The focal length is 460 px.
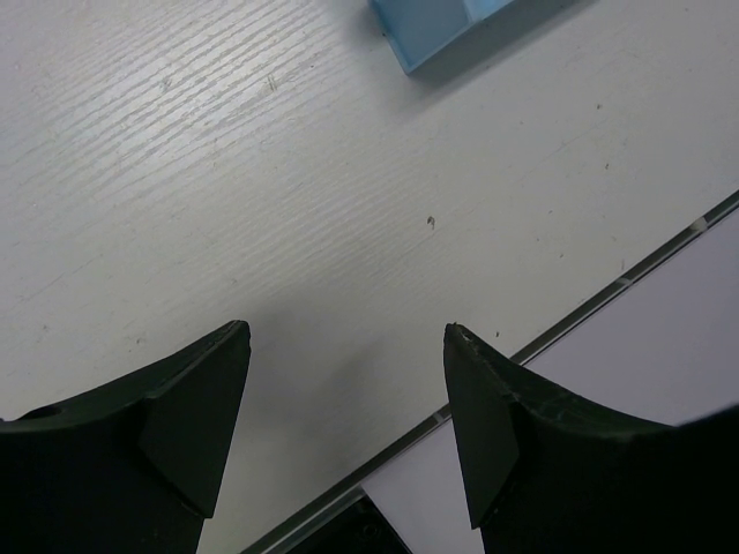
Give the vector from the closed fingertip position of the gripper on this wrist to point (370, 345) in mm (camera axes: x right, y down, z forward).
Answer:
(11, 19, 106)

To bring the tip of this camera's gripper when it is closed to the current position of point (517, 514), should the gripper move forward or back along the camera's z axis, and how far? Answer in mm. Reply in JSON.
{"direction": "back", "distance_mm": 71}

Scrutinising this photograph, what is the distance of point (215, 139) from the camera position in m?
0.217

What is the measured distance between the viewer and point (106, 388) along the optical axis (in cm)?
9.0

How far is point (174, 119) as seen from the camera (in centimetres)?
21.2

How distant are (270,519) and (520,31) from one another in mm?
307

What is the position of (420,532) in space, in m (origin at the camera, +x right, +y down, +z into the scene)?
(0.038, 0.158, 0.283)

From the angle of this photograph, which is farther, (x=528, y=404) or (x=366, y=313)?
(x=366, y=313)

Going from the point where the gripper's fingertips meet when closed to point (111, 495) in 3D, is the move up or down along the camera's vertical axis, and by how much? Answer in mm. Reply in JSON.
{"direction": "down", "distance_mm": 17}

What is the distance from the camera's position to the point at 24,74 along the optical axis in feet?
0.640

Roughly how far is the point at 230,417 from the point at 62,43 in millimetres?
183

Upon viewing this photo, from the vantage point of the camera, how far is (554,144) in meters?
0.260

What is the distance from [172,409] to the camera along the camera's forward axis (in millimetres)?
92

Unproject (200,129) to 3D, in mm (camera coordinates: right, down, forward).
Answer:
(-77, -72, 215)

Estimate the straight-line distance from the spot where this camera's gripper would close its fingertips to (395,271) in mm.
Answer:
107

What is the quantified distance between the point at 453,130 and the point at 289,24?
0.098m

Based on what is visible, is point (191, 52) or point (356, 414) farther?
point (356, 414)

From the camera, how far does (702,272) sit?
0.298m

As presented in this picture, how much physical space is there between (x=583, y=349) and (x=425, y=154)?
16.1 cm

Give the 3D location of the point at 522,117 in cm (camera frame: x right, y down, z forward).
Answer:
(9.1, -9.2, 25.2)

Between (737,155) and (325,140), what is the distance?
0.271m

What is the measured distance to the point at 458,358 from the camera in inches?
4.98

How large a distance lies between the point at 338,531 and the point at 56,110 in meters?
0.265

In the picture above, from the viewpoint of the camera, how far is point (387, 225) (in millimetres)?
245

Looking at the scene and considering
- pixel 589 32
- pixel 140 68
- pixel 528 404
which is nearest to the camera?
pixel 528 404

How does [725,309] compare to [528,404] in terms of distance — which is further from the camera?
[725,309]

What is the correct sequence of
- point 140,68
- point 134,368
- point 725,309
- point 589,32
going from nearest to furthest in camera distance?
1. point 140,68
2. point 134,368
3. point 589,32
4. point 725,309
